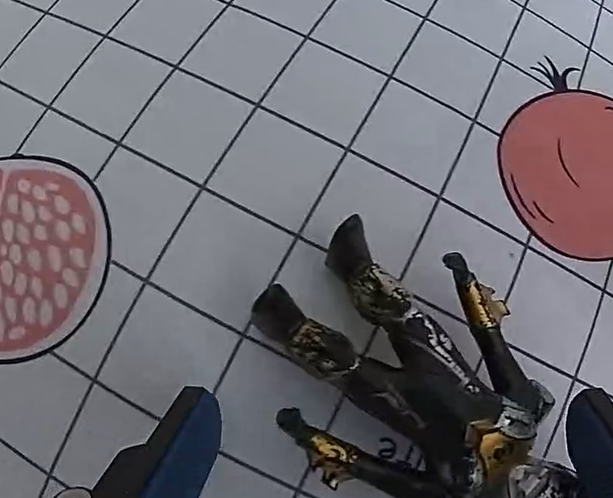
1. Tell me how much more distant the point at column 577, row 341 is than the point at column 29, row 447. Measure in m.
0.020
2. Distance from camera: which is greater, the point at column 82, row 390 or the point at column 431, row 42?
point at column 431, row 42
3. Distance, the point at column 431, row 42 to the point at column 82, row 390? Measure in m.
0.157
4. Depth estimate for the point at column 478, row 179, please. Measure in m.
0.160
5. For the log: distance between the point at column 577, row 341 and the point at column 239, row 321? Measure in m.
0.105
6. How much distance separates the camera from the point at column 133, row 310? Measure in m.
0.143
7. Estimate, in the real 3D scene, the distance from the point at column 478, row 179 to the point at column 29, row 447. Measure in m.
0.160
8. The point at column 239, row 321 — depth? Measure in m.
0.146
